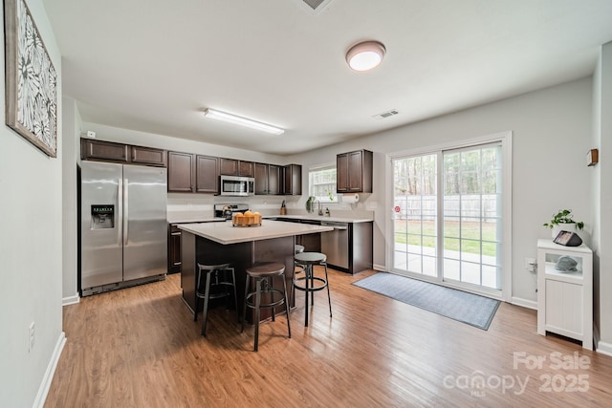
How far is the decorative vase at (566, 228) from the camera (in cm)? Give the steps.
Endpoints: (551, 233), (576, 225)
Real size ≈ 27.3 cm
Size in pixels = √((576 − 551)² + (233 − 225)²) = 26 px
Focal length ≈ 240 px
Depth = focal length × real size / size in pixels = 240 × 27.3 / 26 = 252.0 cm
